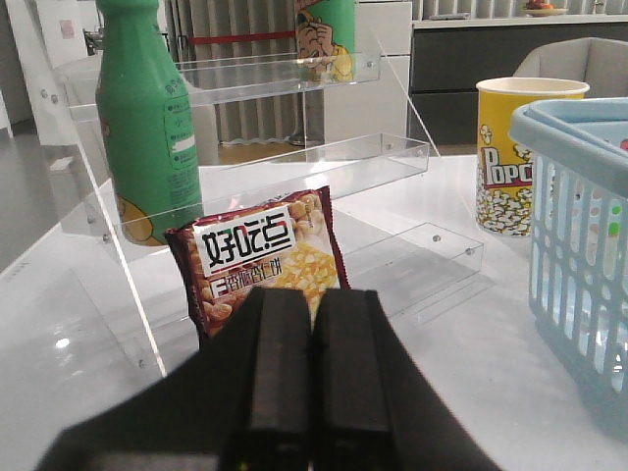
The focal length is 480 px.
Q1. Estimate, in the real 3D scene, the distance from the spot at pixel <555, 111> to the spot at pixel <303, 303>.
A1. Approx. 375 mm

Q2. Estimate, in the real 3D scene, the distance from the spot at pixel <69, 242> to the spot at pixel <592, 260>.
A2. Approx. 589 mm

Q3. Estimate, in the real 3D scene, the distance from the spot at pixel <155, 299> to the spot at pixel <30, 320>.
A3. Approx. 114 mm

